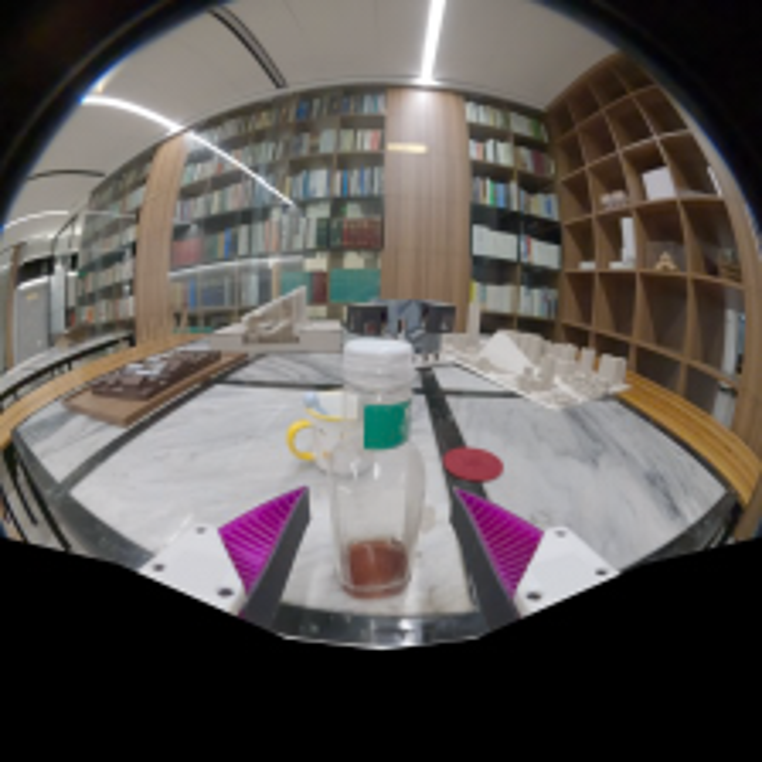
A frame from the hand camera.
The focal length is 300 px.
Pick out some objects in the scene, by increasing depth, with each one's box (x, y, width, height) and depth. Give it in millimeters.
clear plastic bottle: [330, 340, 95, 259]; 166 mm
white yellow mug: [286, 391, 71, 78]; 353 mm
red round coaster: [446, 449, 57, 34]; 409 mm
brown architectural model: [92, 350, 129, 51]; 559 mm
white architectural model: [446, 330, 180, 78]; 744 mm
white architectural model: [208, 286, 136, 68]; 1102 mm
wooden bookshelf: [463, 95, 126, 245]; 2018 mm
wooden bookshelf: [170, 88, 218, 242]; 2136 mm
book: [330, 269, 51, 34]; 2465 mm
book: [310, 272, 17, 34]; 2465 mm
book: [282, 269, 31, 34]; 2470 mm

